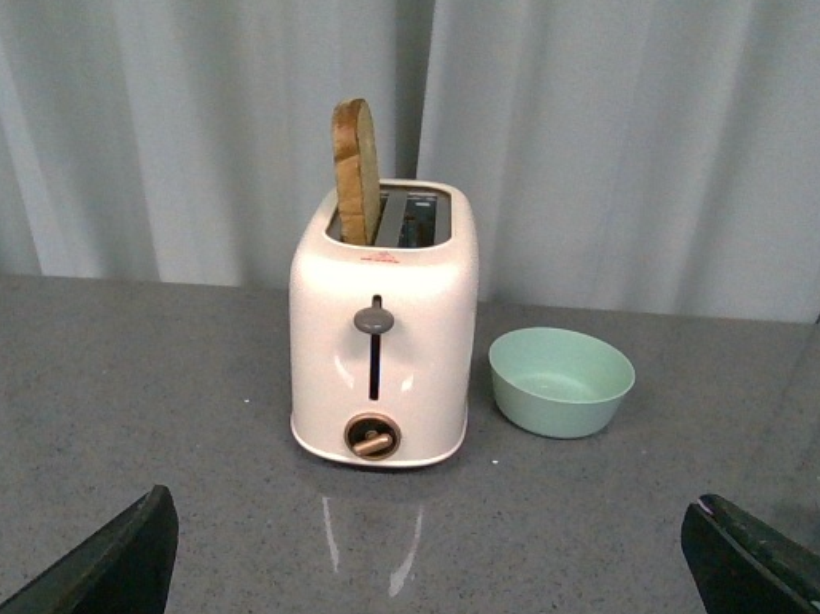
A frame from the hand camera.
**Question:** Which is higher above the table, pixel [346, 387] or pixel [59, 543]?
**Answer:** Pixel [346, 387] is higher.

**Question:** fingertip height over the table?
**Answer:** The drop is 9.4 inches.

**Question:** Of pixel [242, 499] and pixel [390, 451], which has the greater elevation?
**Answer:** It's pixel [390, 451].

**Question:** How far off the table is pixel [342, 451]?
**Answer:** Its height is 1.1 inches.

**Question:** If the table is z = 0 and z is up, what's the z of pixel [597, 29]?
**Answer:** It's 11.4 inches up.

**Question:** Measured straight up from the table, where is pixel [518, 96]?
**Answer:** Its height is 8.9 inches.

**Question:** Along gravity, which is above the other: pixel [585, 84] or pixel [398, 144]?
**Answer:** It's pixel [585, 84].

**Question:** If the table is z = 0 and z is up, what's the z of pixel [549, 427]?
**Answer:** It's 0.6 inches up.

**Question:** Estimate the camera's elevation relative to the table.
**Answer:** It's 12.2 inches up.

